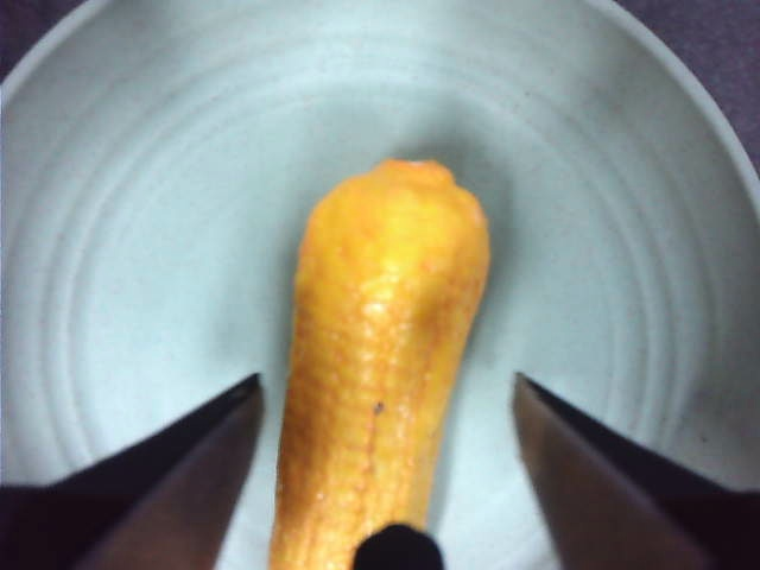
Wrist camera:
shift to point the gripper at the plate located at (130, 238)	6.9 centimetres to the left and 3.2 centimetres up
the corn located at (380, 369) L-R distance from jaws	0.2 centimetres to the left
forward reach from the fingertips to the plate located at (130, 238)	2.2 centimetres
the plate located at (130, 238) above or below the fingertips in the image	above
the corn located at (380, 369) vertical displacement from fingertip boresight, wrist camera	1.6 centimetres up
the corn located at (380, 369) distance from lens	11.1 centimetres
